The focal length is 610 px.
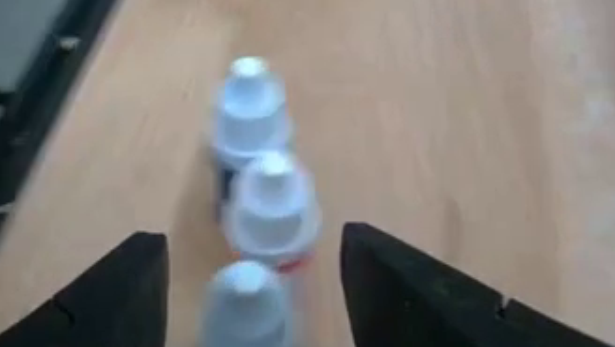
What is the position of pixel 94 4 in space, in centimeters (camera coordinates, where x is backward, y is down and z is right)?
(-20.8, -6.1, -7.7)

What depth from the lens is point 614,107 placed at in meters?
0.194

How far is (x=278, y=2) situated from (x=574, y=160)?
104mm

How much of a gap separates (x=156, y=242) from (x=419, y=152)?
101 millimetres

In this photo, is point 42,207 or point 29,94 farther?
point 29,94

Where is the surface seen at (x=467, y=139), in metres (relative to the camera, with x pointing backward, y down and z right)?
(-0.182, -0.010, 0.044)

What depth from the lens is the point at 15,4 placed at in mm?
1443

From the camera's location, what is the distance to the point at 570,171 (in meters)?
0.178

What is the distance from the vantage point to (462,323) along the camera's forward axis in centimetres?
7.4

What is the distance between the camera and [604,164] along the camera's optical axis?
18.1cm

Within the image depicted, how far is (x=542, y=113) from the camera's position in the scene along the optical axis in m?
0.190

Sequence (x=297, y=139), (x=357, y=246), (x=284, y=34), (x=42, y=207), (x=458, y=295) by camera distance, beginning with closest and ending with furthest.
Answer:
(x=458, y=295)
(x=357, y=246)
(x=42, y=207)
(x=297, y=139)
(x=284, y=34)

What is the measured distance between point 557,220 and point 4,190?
0.479ft

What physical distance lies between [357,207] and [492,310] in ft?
0.288

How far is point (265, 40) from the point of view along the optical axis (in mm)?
201

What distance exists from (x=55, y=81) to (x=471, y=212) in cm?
12.9

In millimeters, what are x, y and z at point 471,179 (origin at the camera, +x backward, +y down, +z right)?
(-174, 1, 43)

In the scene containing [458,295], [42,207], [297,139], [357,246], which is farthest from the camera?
[297,139]

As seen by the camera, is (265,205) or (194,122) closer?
(265,205)

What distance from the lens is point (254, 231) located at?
11.6 cm

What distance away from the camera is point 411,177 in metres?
0.173

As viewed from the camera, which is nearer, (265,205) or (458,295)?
(458,295)

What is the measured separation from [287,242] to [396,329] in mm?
35
